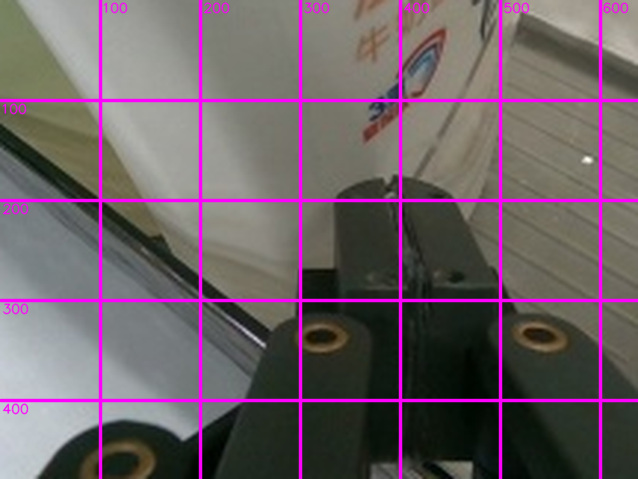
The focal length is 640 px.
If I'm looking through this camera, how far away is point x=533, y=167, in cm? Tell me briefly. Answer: Estimated at 18.9cm.
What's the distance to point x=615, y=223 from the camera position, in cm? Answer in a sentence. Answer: Point x=615, y=223 sits about 17.9cm away.
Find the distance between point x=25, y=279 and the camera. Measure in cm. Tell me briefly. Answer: Close to 19.1cm.
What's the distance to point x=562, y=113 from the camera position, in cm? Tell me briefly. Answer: 19.6cm from the camera.
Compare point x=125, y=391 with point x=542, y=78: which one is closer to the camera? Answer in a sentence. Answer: Point x=125, y=391 is the nearer one.
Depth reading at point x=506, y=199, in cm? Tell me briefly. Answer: About 18.6cm from the camera.
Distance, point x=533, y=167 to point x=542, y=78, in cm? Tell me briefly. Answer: approx 3.3cm
